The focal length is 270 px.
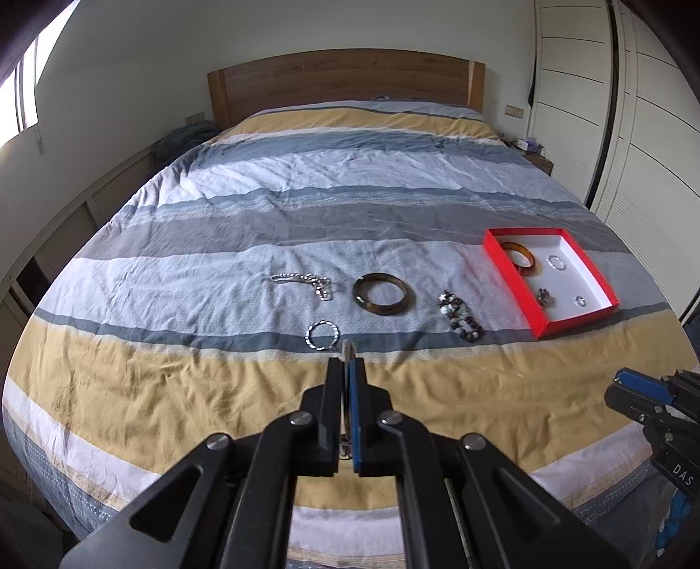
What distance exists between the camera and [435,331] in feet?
1.039

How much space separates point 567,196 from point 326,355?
0.944 metres

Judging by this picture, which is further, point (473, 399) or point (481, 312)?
point (481, 312)

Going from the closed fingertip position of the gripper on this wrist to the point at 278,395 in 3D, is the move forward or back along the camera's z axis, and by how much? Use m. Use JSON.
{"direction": "forward", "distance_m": 0.134}

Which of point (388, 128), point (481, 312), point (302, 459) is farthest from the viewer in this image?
point (388, 128)

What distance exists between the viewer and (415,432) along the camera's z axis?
70mm

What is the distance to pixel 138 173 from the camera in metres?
1.232

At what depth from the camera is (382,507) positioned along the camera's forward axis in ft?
0.592

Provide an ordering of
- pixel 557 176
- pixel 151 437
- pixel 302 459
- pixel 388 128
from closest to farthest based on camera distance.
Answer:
1. pixel 302 459
2. pixel 151 437
3. pixel 388 128
4. pixel 557 176

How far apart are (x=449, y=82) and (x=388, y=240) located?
167.0cm

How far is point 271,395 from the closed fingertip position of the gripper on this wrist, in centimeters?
17.1

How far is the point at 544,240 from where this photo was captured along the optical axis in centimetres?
42.2

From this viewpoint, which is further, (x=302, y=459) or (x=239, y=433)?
(x=239, y=433)

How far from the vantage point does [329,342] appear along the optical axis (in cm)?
31.2

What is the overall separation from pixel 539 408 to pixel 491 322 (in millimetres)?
134

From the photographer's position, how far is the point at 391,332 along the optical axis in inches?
12.44

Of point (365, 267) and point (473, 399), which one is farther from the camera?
point (365, 267)

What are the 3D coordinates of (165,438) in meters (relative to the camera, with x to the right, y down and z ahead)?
(-0.204, 0.162, 0.218)

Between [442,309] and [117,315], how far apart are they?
51.8 centimetres

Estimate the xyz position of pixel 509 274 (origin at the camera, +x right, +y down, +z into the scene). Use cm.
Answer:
(24.9, -3.1, 35.5)

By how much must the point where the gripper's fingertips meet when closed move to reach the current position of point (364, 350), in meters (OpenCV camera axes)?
(0.020, 0.029, 0.173)

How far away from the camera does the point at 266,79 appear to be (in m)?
1.268

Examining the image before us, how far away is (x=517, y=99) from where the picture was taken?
131.1 centimetres

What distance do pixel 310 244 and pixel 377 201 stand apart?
0.211 m

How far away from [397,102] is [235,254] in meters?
1.417

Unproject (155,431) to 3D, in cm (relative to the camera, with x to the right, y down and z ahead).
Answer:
(-22.0, 15.8, 22.2)

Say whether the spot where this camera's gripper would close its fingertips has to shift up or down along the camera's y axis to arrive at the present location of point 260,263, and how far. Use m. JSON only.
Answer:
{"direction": "up", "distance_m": 0.085}
